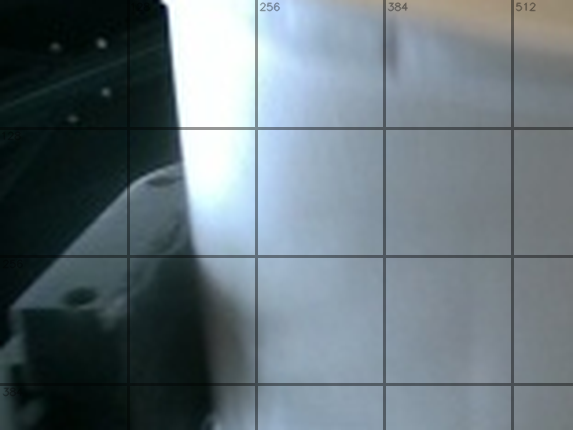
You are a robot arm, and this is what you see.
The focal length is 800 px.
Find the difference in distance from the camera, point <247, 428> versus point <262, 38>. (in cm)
Approximately 2.5 cm.
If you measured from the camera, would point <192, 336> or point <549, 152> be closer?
Looks like point <549, 152>.
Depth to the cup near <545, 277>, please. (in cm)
Looks like 5.2 cm.
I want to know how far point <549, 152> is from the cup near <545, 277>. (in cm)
Somewhere around 1.0 cm.
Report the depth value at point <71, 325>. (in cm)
Point <71, 325> sits about 7.0 cm away.
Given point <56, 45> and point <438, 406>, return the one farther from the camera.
The more distant is point <56, 45>.
